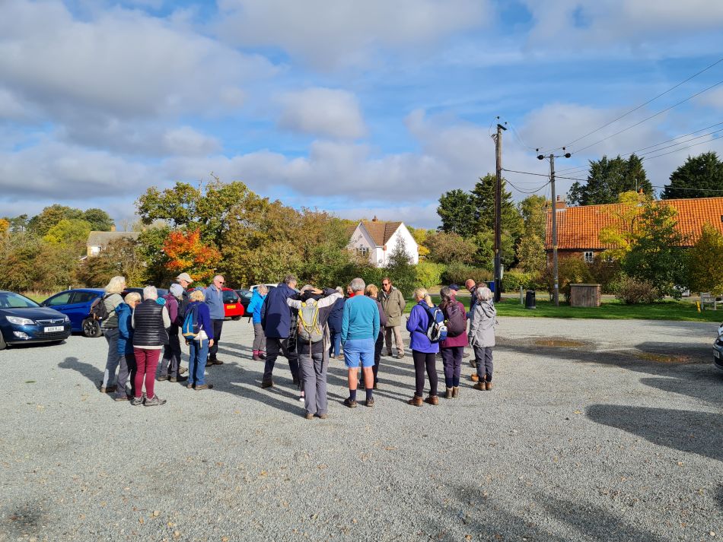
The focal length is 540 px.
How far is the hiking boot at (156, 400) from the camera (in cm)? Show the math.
Edge pixels: (144, 403), (166, 400)
True size ~ 31.8 cm
Size in pixels = sqrt((166 - 144)**2 + (403 - 400)**2) = 22 px
Distance = focal length * true size / size in pixels = 540 * 31.8 / 22 = 780.5 cm
